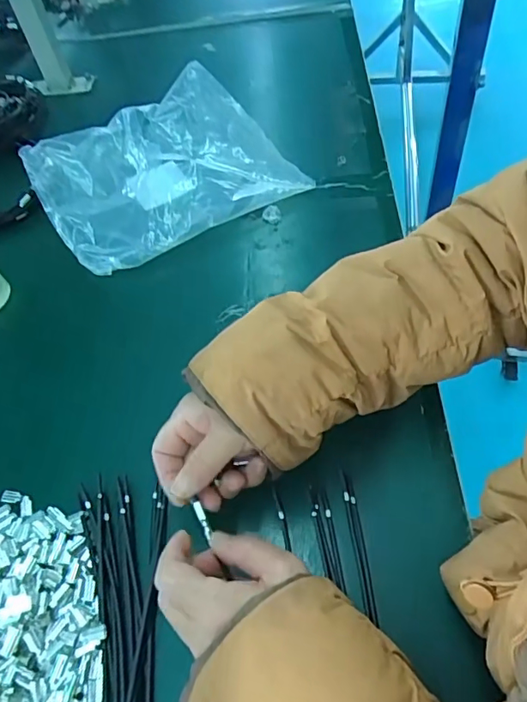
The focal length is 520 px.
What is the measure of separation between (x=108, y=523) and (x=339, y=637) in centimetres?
21.1

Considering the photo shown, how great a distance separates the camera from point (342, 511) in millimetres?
390

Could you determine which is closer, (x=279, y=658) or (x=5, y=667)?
(x=279, y=658)

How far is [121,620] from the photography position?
36.6cm

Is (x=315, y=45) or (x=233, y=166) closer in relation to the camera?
(x=233, y=166)

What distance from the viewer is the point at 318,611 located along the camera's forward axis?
269 mm

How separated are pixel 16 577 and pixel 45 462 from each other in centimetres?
15.2

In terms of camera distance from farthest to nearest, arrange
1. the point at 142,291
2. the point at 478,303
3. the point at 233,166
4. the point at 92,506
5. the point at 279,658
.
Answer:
the point at 233,166 → the point at 142,291 → the point at 92,506 → the point at 478,303 → the point at 279,658

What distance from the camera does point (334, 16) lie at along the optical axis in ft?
2.58

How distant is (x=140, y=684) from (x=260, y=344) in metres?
0.24

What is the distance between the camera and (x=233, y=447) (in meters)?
0.33

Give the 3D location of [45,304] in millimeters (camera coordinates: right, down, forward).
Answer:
(-233, -50, 552)

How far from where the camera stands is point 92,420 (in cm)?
52.7

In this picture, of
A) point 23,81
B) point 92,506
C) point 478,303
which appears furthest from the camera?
point 23,81

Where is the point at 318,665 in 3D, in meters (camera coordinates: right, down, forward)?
(0.026, 0.148, 0.244)

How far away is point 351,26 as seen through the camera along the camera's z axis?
0.77 m

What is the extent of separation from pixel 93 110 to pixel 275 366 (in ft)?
2.10

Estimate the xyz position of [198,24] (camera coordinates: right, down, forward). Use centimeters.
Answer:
(-10.0, -50.6, 80.2)

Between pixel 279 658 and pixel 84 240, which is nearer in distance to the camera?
pixel 279 658

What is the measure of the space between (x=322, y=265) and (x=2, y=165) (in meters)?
0.42

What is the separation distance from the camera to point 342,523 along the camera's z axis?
38.5cm

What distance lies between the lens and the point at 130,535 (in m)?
0.40

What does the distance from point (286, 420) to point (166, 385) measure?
225 millimetres
